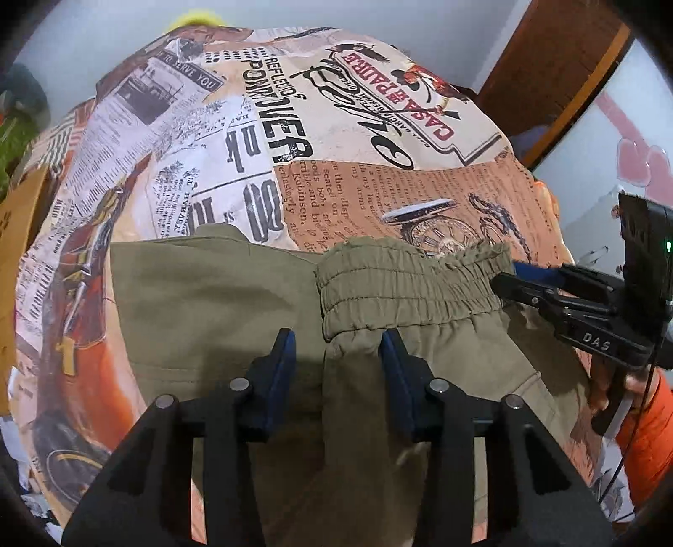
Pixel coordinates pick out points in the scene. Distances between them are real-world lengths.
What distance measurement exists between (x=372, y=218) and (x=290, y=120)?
0.137 meters

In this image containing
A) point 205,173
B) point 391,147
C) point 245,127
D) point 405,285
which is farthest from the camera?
point 391,147

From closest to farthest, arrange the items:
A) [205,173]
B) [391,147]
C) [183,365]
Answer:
[183,365] → [205,173] → [391,147]

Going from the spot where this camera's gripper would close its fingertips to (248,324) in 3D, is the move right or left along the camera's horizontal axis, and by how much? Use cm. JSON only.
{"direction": "left", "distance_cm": 4.3}

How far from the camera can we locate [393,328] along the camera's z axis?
110 millimetres

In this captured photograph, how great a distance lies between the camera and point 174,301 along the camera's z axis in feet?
0.352

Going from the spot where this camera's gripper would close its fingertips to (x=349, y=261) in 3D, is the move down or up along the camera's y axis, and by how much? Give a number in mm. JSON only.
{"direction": "up", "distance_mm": 40}

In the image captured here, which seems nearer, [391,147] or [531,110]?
[391,147]

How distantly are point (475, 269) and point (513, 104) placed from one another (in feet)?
7.020

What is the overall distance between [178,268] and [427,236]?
222 millimetres

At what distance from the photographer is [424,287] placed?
0.462ft

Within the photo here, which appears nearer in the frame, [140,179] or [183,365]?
[183,365]

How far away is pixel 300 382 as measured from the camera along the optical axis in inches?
4.45

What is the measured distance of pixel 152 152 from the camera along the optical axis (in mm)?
247

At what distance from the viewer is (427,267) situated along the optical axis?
0.151m

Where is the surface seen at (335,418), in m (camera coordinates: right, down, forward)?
(-0.001, 0.064, 0.100)

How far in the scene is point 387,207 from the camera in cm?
26.2

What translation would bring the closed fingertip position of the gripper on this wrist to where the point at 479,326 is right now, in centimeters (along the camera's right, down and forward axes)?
(8.9, 0.0, 1.2)

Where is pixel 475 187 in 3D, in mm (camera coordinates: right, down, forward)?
(197, -120, 320)

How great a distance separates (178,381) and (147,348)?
0.074 ft

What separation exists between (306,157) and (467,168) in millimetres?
244

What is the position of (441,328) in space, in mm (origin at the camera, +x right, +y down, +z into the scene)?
(58, 32, 133)

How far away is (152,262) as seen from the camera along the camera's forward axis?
10.3 centimetres

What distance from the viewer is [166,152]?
0.218m

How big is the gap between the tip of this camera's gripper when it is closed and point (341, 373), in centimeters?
2.4

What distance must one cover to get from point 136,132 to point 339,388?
44.3 cm

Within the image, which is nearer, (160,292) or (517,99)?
(160,292)
